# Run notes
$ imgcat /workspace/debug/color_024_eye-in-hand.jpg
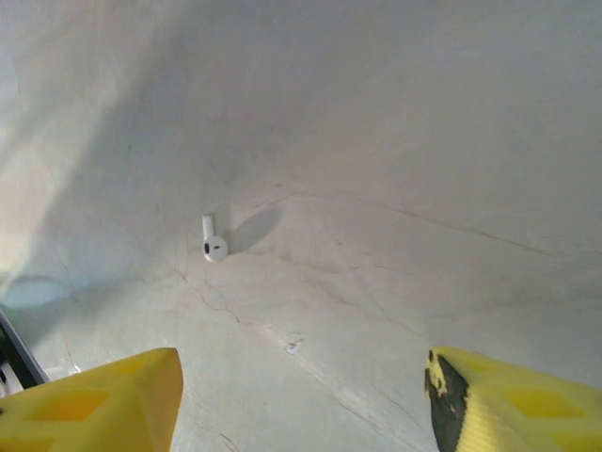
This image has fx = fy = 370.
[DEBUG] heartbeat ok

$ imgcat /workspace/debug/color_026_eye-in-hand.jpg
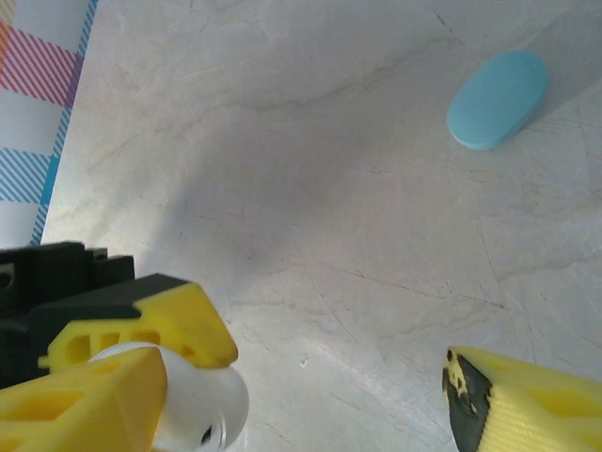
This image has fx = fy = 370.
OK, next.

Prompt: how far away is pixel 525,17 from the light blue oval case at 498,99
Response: 6.5 cm

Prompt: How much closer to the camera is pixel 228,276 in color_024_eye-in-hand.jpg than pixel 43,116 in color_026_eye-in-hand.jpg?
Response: 37.0 cm

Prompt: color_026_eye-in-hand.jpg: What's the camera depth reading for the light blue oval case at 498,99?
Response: 21.6 cm

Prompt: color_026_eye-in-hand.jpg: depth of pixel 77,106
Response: 55.4 cm

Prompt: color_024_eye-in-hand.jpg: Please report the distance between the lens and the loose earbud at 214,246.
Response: 21.8 cm

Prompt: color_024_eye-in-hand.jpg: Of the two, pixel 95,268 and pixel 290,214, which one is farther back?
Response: pixel 95,268

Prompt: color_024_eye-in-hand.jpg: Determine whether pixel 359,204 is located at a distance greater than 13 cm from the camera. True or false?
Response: true

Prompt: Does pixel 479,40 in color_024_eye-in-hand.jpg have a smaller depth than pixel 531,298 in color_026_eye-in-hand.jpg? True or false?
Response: true

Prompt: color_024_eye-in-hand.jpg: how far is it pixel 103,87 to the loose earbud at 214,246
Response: 19.1 cm

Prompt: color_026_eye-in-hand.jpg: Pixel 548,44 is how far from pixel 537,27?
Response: 1.4 cm

